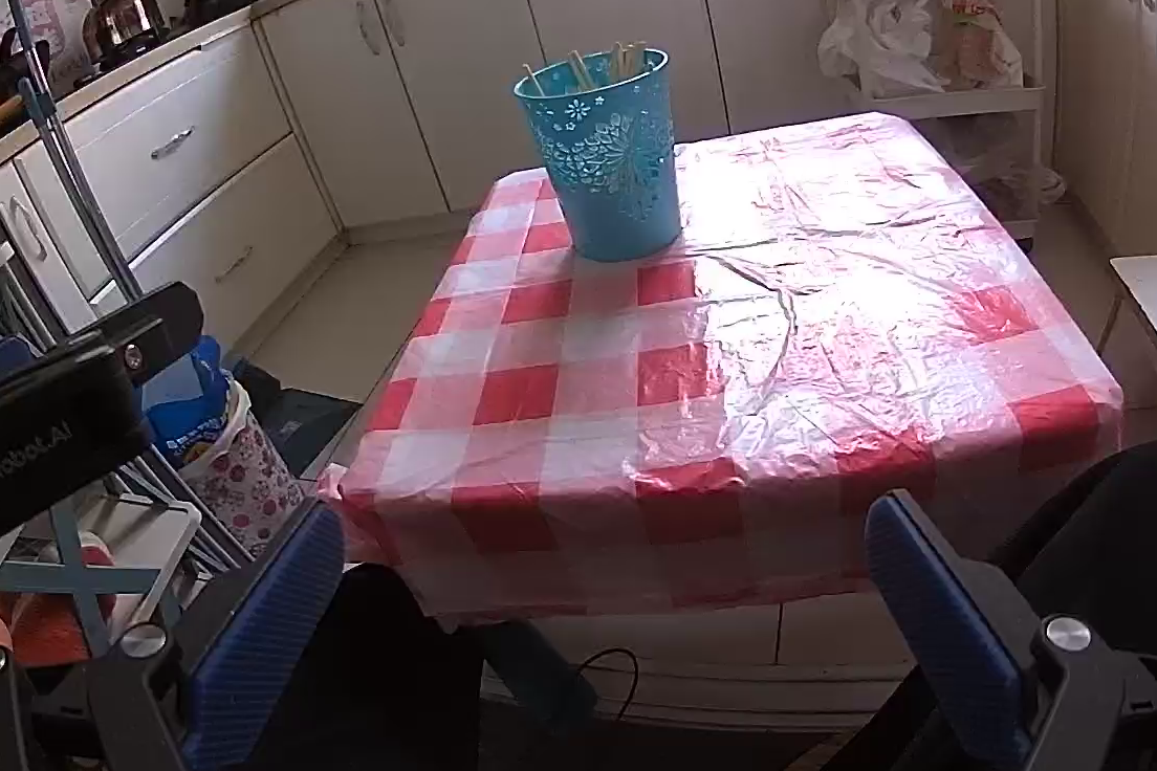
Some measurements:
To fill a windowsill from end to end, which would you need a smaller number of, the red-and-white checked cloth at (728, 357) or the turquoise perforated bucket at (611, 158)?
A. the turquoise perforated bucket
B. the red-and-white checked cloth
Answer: B. the red-and-white checked cloth
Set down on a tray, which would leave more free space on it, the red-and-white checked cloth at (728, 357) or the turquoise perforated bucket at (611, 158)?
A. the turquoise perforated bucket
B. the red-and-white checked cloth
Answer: A. the turquoise perforated bucket
